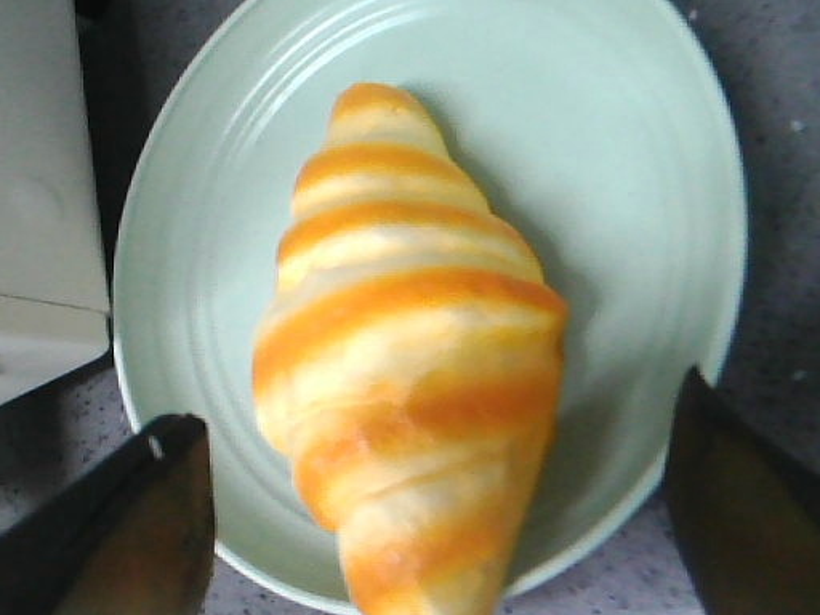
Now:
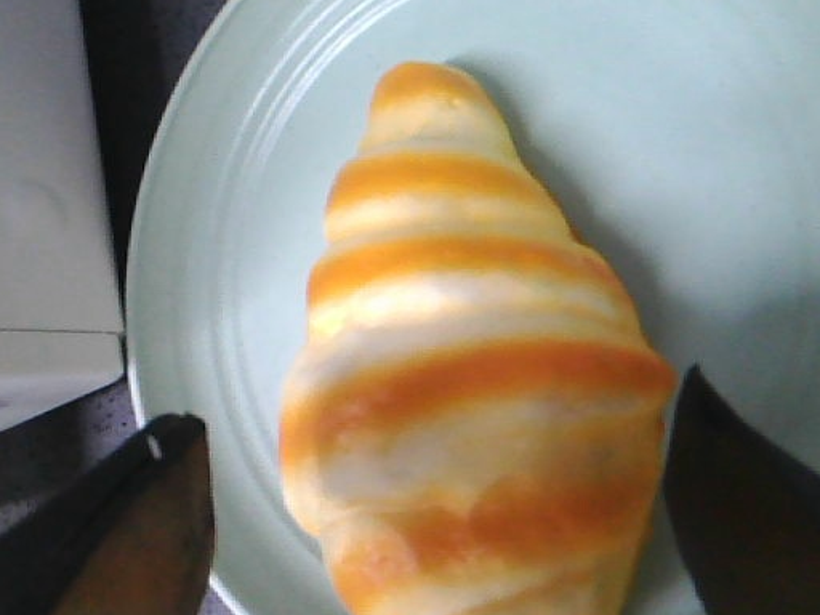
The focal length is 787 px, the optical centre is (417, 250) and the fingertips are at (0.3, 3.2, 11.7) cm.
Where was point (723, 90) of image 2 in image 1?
[605, 105]
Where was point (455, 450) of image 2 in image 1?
[395, 352]
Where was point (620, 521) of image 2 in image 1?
[525, 411]
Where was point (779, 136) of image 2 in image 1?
[647, 139]
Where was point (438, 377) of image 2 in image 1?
[382, 297]
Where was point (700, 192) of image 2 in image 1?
[591, 184]
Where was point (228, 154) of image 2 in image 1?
[206, 164]
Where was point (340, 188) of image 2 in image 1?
[305, 173]
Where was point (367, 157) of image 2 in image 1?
[328, 149]
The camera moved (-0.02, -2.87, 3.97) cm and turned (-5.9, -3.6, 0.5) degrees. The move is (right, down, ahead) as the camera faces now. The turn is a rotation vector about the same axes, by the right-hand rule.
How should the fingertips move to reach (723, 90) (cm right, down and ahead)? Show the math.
Match in image 1: (605, 105)
Lens distortion: small
Without the rotation = (605, 105) rotated by (5.9, 3.6, -0.5) degrees = (662, 14)
Disparity in y = 14 - 90 = -76 px
Pixels from centre = 14 - 250 = -236 px
Depth = (focal length × move down - pixels from centre × move ahead) / disparity = (787 × (-2.87) - (-236) × 3.97) / (-76) = (-2258.69 - (-936.92)) / (-76) = -1321.77 / (-76) = 17.4 cm
Right of the camera = (x - centre x) × depth / focal length = (723 - 417) × 17.4 / 787 = 6.8 cm
Down from the camera = (y - centre y) × depth / focal length = (90 - 250) × 17.4 / 787 = -3.5 cm
Offset = (right, down, depth) - fingertips = (6.8, -3.5, 17.4) - (0.3, 3.2, 11.7) = (6.5, -6.7, 5.7) cm
Would closing now pinch that exact spot? no
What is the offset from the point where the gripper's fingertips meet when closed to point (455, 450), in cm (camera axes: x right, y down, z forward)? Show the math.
Match in image 1: (395, 352)
Lens distortion: small
Without the rotation = (395, 352) rotated by (5.9, 3.6, -0.5) degrees = (445, 270)
Disparity in y = 270 - 450 = -180 px
Pixels from centre = 270 - 250 = 20 px
Depth = (focal length × move down - pixels from centre × move ahead) / disparity = (787 × (-2.87) - 20 × 3.97) / (-180) = (-2258.69 - 79.4) / (-180) = -2338.09 / (-180) = 13.0 cm
Right of the camera = (x - centre x) × depth / focal length = (455 - 417) × 13.0 / 787 = 0.6 cm
Down from the camera = (y - centre y) × depth / focal length = (450 - 250) × 13.0 / 787 = 3.3 cm
Offset = (right, down, depth) - fingertips = (0.6, 3.3, 13.0) - (0.3, 3.2, 11.7) = (0.3, 0.1, 1.3) cm
Would closing now pinch that exact spot? maybe
